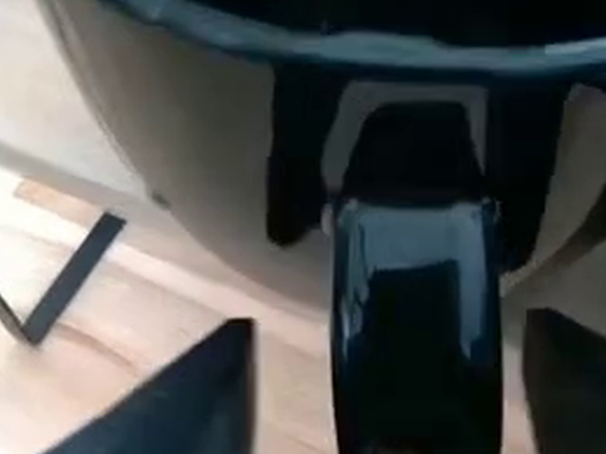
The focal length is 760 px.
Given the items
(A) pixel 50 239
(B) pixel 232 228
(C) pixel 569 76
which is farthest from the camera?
(A) pixel 50 239

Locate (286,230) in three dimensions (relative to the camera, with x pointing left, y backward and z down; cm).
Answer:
(0.2, -10.2, 0.0)

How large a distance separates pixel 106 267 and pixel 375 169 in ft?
0.84

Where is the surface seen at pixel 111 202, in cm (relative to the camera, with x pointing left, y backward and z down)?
(4.3, -17.2, -0.6)

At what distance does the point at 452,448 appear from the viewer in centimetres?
8.4

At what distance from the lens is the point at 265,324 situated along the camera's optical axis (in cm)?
30.9

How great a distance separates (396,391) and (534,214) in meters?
0.03

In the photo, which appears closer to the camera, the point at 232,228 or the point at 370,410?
the point at 370,410

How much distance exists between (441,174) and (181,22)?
33mm

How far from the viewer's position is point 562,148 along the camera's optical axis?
3.27 inches

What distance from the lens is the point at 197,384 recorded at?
8.2 centimetres

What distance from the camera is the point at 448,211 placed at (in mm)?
86

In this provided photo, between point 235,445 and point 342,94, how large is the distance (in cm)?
4.2

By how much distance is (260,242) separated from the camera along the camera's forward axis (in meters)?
0.11

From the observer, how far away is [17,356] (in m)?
0.30

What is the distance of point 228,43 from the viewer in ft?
0.24

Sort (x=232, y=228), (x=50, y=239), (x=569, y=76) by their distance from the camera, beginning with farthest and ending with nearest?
(x=50, y=239) → (x=232, y=228) → (x=569, y=76)

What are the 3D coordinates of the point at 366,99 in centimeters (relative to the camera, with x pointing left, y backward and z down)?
(-0.6, -7.6, -1.3)

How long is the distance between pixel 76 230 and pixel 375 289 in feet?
0.90

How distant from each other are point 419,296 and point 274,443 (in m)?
0.21

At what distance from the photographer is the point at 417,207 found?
0.09 metres

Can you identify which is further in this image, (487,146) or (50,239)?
(50,239)

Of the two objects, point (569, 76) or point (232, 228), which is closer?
point (569, 76)
